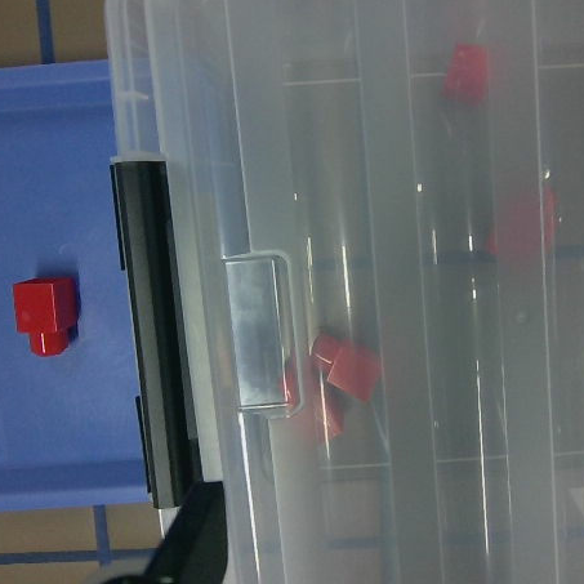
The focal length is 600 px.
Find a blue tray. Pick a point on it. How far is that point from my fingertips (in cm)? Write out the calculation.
Where the fingertips would meet: pixel (404, 491), depth ~ 16.0 cm
Blue tray: pixel (40, 432), depth ~ 48.3 cm
Forward = object depth - fingertip depth = 48.3 - 16.0 = 32.3 cm
Right of the fingertips ~ -26.9 cm
Down from the fingertips ~ 6.9 cm
Total distance = sqrt(forward**2 + right**2 + down**2) = sqrt(32.3**2 + (-26.9)**2 + 6.9**2) = 42.6 cm
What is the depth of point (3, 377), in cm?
47.8
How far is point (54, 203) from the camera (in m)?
0.460
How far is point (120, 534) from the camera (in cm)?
49.7
